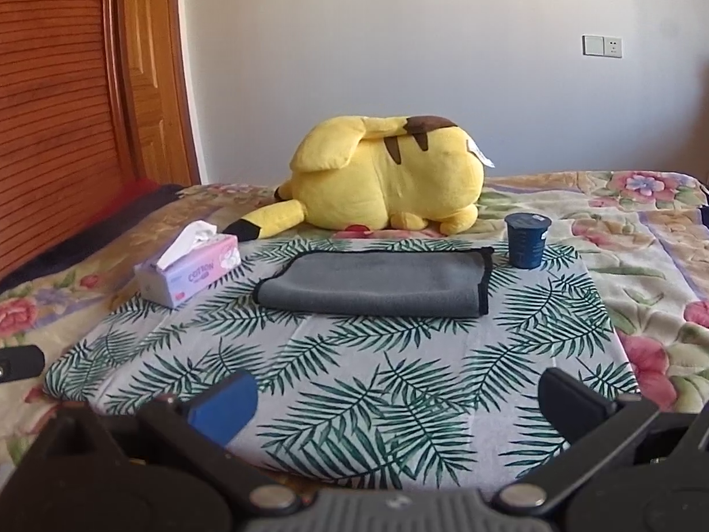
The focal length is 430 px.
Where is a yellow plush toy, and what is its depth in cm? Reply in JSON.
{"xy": [405, 173], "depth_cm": 75.3}
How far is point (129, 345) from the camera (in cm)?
44.0
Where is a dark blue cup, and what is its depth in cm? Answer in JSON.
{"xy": [527, 230], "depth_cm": 54.2}
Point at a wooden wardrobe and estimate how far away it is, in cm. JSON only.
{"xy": [53, 113], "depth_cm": 65.4}
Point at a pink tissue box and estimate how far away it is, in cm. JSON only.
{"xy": [172, 285], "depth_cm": 50.9}
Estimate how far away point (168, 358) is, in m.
0.411
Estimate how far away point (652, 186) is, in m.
0.867
